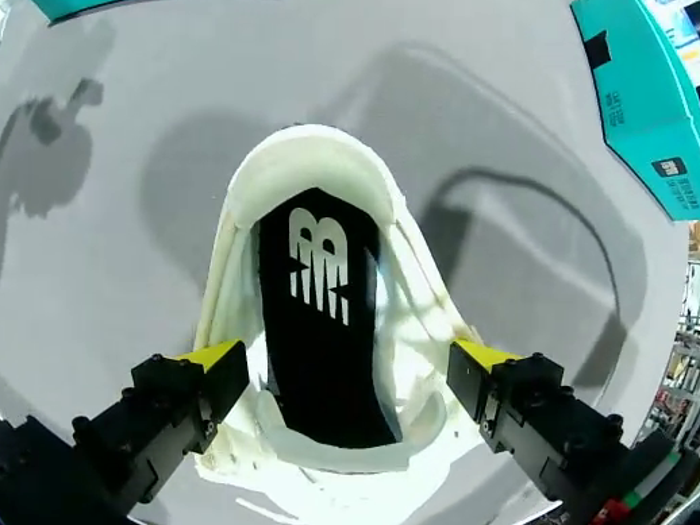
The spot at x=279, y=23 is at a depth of 16.5 cm.
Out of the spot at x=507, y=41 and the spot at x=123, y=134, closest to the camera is the spot at x=123, y=134.
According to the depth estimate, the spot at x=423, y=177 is 19.2 cm from the camera.
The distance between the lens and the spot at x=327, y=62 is 17.5 cm.
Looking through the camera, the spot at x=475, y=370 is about 8.4 cm away.
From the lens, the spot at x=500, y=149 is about 20.1 cm away.
